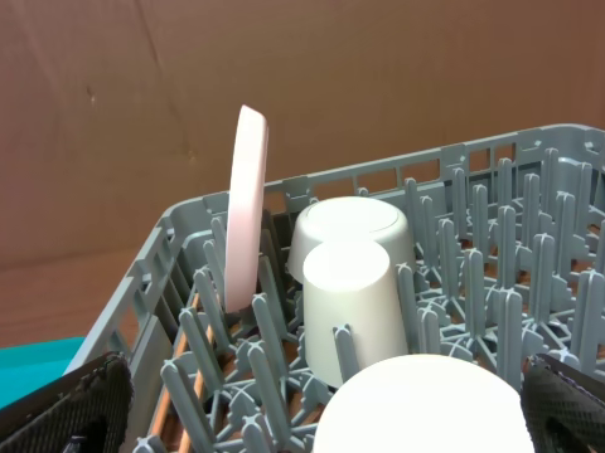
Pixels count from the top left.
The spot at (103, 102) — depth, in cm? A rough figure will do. 56 centimeters
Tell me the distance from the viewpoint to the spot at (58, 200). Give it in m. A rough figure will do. 0.63 meters
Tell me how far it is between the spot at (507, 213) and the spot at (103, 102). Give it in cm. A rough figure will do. 52 centimeters
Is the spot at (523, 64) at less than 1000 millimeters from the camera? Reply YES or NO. YES
